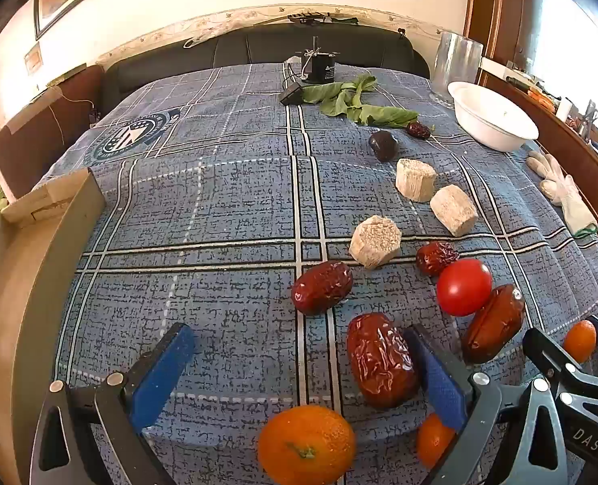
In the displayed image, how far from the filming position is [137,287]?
12.3 centimetres

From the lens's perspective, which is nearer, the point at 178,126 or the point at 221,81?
the point at 178,126

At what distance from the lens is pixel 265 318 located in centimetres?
11.5

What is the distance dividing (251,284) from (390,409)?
3.67 inches

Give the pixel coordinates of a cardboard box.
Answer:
(26, 240)

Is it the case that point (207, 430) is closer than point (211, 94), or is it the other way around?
point (207, 430)

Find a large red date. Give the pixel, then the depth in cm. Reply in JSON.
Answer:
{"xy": [381, 360], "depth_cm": 8.3}

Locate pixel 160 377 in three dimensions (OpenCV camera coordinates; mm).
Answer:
(-51, 49, 71)

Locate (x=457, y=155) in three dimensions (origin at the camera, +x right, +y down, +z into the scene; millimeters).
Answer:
(159, -89, 201)

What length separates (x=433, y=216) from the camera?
0.16 meters

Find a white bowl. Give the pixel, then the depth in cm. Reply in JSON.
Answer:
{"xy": [491, 118], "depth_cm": 26.4}

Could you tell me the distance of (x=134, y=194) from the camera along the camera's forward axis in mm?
173

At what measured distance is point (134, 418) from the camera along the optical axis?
46mm

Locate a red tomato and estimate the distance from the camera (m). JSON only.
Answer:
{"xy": [464, 287], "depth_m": 0.099}

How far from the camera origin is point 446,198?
0.14 m

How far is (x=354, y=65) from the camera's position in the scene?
949 millimetres

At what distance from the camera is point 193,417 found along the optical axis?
0.08 meters

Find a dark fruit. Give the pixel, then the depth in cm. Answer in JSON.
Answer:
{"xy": [383, 144], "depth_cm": 18.8}

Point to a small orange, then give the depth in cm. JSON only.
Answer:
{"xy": [306, 446], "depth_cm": 5.8}

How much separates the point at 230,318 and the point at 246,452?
65 millimetres

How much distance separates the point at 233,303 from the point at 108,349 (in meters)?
0.08

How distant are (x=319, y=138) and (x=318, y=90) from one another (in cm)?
13.1
